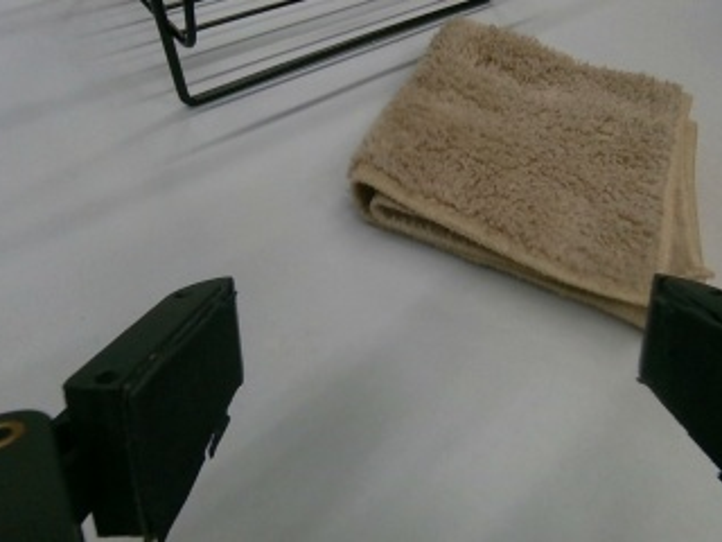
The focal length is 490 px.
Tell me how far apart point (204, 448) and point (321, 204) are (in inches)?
4.80

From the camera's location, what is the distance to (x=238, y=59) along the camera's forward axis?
23.5 centimetres

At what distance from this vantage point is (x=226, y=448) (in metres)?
0.138

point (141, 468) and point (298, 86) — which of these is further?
point (298, 86)

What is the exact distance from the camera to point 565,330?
0.549 ft

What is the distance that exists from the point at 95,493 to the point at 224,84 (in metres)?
0.197

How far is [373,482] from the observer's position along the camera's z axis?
0.135 m

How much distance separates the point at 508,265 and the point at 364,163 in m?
0.063

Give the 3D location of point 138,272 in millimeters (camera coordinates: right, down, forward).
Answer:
(-73, 0, 167)

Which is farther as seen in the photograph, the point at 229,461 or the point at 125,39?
the point at 125,39

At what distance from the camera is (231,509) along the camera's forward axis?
0.425ft

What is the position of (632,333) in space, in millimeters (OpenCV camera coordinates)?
(97, 22, 169)

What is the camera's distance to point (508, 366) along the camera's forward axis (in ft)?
0.519

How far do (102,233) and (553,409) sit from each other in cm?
16.2

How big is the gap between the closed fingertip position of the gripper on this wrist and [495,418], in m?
0.057

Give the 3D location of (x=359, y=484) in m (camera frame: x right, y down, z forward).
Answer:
(0.000, 0.059, 0.135)

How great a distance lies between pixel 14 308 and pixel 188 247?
0.176ft

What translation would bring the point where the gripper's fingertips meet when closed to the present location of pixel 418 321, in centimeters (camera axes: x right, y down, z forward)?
(0.3, 1.0, 5.2)

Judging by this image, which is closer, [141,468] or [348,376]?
[141,468]

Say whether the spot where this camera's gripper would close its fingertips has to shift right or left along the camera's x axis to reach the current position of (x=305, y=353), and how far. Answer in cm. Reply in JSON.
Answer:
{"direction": "left", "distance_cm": 3.4}

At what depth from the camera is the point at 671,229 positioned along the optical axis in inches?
6.88

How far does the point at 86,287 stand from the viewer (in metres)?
0.162

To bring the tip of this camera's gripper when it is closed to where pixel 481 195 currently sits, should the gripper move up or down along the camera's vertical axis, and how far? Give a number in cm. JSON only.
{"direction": "up", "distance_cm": 3.5}

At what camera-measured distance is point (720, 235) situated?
199 mm

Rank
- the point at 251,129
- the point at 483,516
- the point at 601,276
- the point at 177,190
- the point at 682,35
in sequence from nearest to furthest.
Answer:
the point at 483,516 < the point at 601,276 < the point at 177,190 < the point at 251,129 < the point at 682,35

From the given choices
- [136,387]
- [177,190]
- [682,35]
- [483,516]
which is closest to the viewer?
[136,387]

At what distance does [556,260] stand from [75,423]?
145 mm
